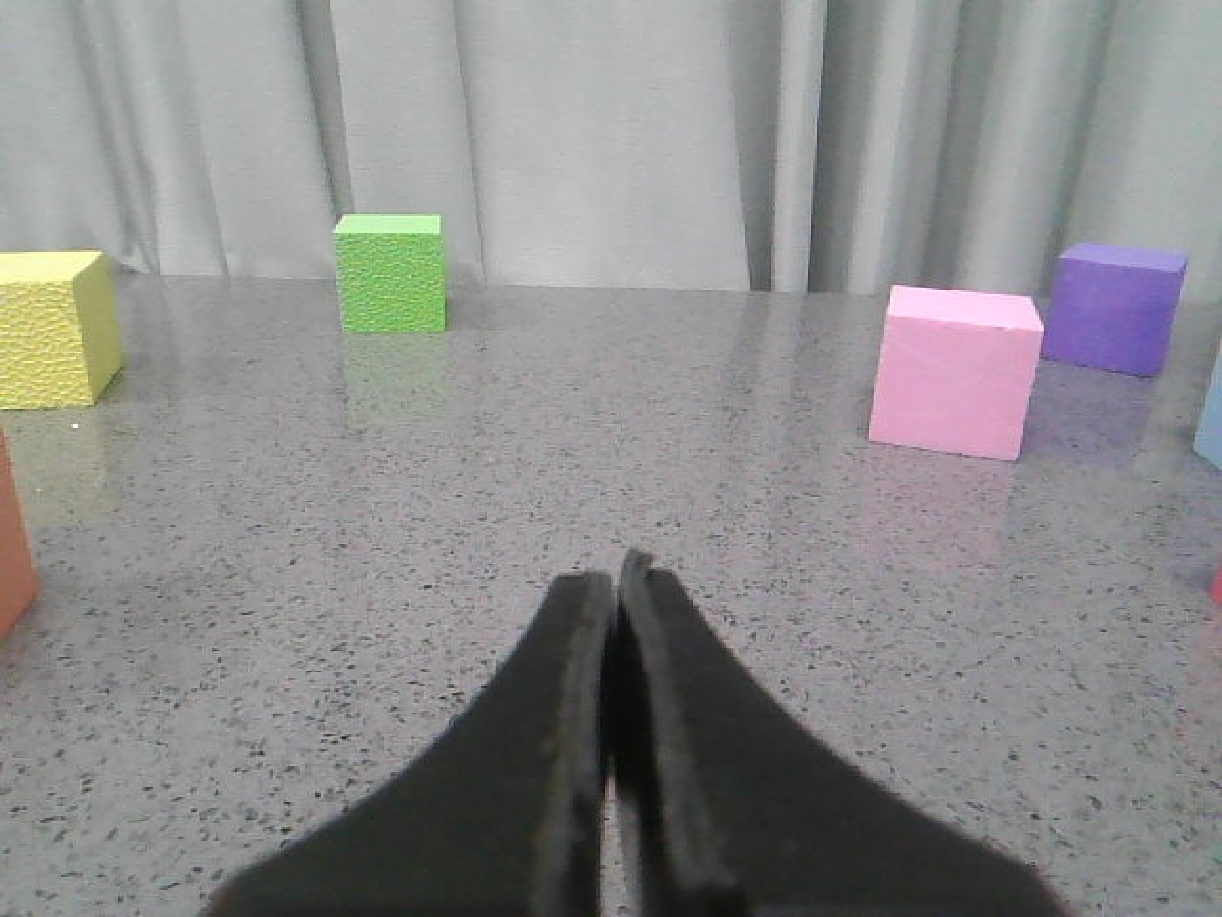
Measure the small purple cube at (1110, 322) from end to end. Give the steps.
Physical size ≈ 7.1 cm
Edge pixels: (1102, 367), (1125, 247)
Size in the image = √((1125 - 1102)² + (367 - 247)²) = 122 px
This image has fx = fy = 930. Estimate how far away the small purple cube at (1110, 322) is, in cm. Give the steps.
Depth = focal length × physical size / size in the image = 930 × 7.1 / 122 = 54.1 cm
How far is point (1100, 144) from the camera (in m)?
0.69
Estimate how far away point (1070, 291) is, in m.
0.53
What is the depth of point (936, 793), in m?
0.22
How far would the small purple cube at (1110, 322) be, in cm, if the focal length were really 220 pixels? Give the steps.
Depth = focal length × physical size / size in the image = 220 × 7.1 / 122 = 12.8 cm
